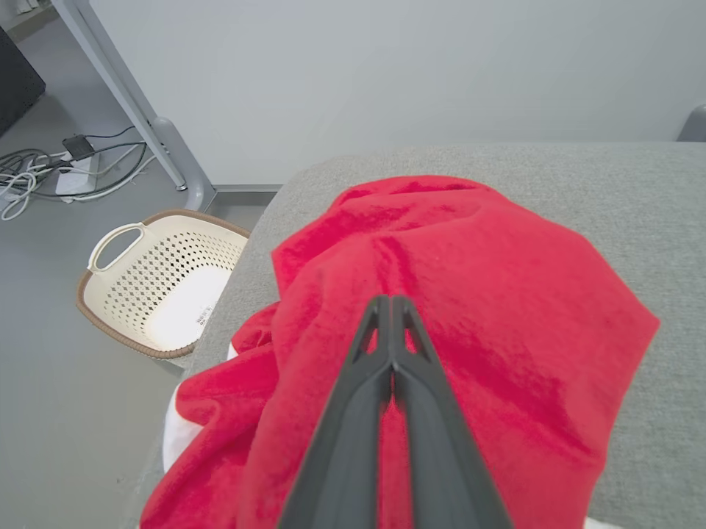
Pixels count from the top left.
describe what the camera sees A gripper is over a crumpled red cloth on a grey fabric surface, with a cream basket and some cables on the floor to the left.
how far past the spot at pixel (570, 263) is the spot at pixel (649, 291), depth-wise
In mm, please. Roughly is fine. 54
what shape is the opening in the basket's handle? a rounded oval
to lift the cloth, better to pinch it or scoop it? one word Pinch
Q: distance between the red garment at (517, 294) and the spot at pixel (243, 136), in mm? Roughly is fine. 711
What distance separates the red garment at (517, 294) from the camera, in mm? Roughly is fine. 130
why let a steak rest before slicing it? Resting helps the meat hold on to its juices when it's cut.
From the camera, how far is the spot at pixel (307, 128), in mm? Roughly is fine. 690
